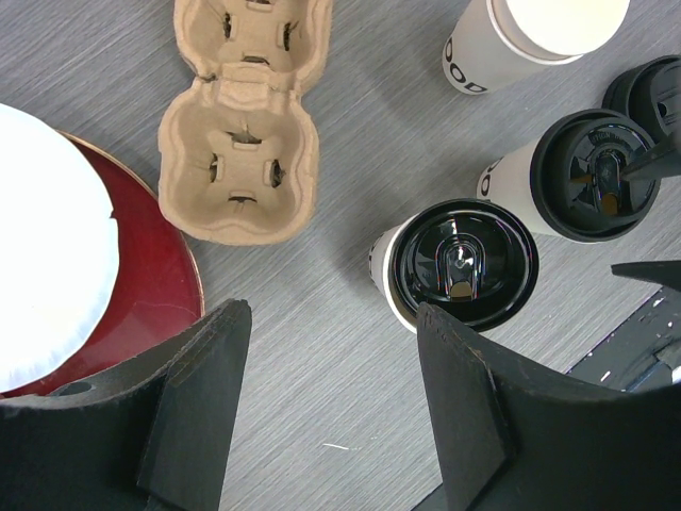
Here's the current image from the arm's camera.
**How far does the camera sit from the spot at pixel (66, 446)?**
51 millimetres

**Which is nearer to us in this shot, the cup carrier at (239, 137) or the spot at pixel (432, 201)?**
the cup carrier at (239, 137)

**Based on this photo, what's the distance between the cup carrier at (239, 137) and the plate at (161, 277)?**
132 millimetres

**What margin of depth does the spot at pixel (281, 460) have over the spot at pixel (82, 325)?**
75 millimetres

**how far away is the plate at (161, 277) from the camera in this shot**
344 millimetres

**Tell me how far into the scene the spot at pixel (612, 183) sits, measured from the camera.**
267 millimetres

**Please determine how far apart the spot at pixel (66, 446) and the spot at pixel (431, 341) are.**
97 millimetres

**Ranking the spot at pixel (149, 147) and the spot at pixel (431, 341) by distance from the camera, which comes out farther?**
the spot at pixel (149, 147)

